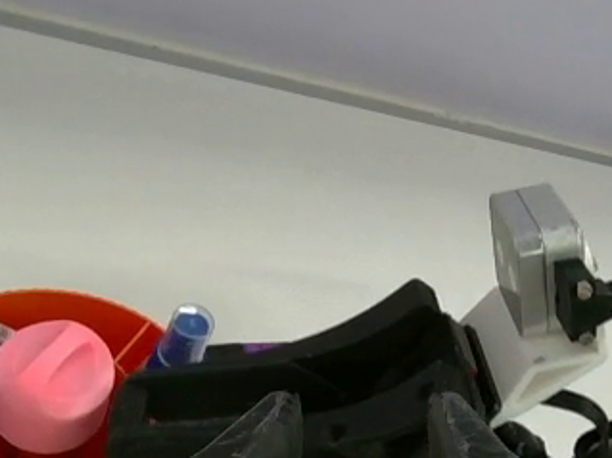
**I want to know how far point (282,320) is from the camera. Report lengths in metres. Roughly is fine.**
roughly 0.52 m

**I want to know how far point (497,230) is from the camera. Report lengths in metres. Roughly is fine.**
roughly 0.26 m

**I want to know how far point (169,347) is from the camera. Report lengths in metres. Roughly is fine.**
roughly 0.31 m

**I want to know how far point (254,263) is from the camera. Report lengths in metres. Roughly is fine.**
roughly 0.54 m

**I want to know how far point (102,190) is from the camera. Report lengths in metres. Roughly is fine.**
roughly 0.54 m

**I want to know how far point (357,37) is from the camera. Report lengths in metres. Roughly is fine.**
roughly 0.71 m

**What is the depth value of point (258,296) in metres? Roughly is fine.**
roughly 0.52 m

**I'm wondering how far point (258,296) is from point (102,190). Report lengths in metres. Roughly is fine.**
roughly 0.13 m

